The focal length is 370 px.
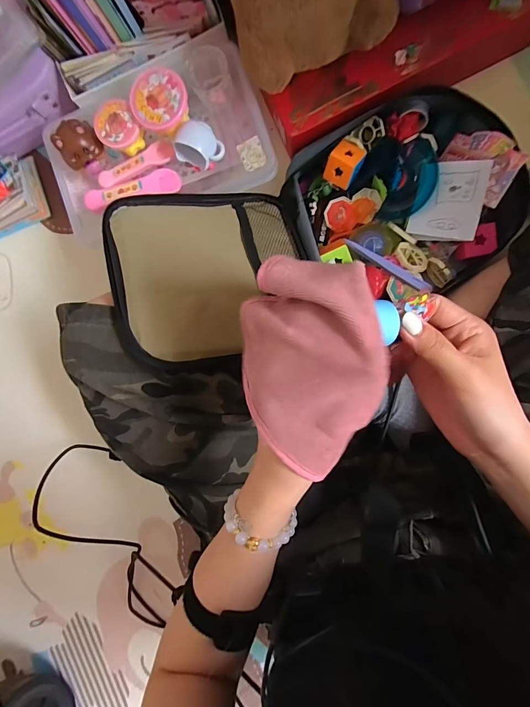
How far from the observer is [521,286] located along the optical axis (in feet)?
1.189

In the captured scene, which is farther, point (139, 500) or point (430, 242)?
point (139, 500)

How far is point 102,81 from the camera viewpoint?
46.4 cm

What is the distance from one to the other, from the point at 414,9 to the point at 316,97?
12.8 centimetres

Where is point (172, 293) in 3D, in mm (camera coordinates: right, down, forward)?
(-96, -62, 382)

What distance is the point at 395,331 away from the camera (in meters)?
0.224

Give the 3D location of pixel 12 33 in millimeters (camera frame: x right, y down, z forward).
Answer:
(-291, -369, 425)

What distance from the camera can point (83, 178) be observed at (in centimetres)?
50.4

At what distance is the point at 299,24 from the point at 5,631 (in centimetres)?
95.3

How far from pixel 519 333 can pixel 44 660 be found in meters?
0.838

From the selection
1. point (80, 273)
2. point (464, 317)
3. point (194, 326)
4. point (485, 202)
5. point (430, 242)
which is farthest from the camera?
point (80, 273)

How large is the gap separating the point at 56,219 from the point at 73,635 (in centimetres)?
66.0

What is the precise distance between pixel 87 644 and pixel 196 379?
1.802 feet

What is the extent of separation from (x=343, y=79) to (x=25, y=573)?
33.67 inches

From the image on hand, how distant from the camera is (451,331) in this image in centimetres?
25.1

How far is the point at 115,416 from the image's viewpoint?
370 mm

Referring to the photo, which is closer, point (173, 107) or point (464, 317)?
point (464, 317)

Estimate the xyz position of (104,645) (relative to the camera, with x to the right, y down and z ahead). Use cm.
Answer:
(-25.8, 47.0, 59.2)

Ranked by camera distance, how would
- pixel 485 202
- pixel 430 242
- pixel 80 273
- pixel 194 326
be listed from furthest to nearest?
pixel 80 273 → pixel 430 242 → pixel 485 202 → pixel 194 326

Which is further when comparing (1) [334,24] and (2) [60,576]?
(2) [60,576]

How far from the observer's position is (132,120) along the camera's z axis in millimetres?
431

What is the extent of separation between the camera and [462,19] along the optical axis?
1.381 ft

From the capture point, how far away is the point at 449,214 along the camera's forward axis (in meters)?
0.427
